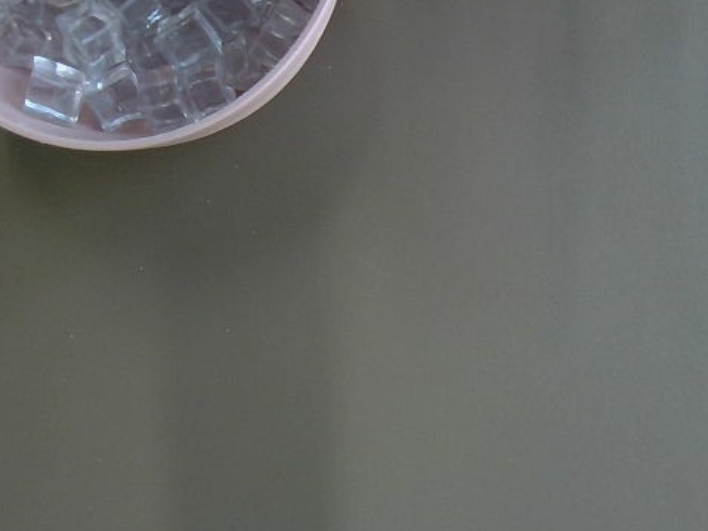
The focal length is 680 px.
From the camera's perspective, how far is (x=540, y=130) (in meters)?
0.359

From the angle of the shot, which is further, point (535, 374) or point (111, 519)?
point (111, 519)

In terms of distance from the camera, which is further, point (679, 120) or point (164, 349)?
point (164, 349)

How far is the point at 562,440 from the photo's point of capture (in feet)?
1.180

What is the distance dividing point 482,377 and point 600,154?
133mm

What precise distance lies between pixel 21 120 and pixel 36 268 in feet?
0.379

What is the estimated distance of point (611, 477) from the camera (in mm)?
357

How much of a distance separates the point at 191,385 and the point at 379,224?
13.7cm

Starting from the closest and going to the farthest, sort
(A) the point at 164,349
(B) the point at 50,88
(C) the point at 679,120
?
(B) the point at 50,88, (C) the point at 679,120, (A) the point at 164,349

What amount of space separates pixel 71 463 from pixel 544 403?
265 millimetres

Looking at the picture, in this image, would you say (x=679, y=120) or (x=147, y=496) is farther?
(x=147, y=496)

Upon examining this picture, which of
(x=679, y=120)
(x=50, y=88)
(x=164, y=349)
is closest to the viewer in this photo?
(x=50, y=88)

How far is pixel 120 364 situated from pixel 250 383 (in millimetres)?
74

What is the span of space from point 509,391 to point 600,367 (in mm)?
50

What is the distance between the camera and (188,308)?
380 millimetres

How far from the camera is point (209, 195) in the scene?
37.8 cm

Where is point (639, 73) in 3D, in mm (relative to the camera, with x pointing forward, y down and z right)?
(353, -100, 148)

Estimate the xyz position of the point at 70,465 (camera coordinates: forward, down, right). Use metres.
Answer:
(0.388, 0.113, -0.160)

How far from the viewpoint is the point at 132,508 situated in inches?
15.16

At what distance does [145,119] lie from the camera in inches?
12.95

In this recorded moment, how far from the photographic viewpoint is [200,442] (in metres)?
0.381

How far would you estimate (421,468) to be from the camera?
0.368 meters

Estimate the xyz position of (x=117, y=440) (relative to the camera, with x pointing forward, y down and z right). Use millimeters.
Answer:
(385, 98, -132)
